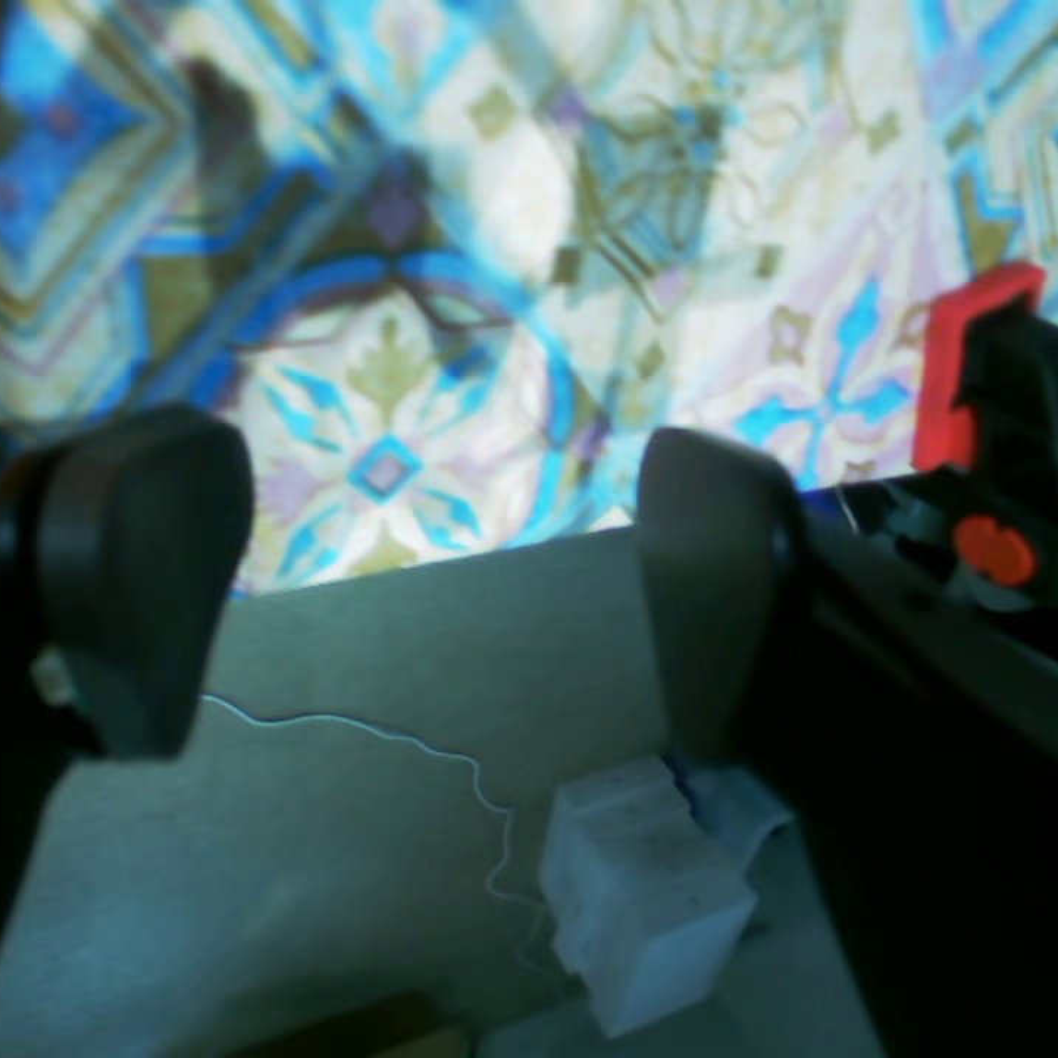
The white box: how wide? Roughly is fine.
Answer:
Just about 16 inches.
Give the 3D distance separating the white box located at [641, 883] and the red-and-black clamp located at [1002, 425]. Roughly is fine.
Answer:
roughly 62 inches
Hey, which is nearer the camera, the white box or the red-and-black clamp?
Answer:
The red-and-black clamp is nearer.
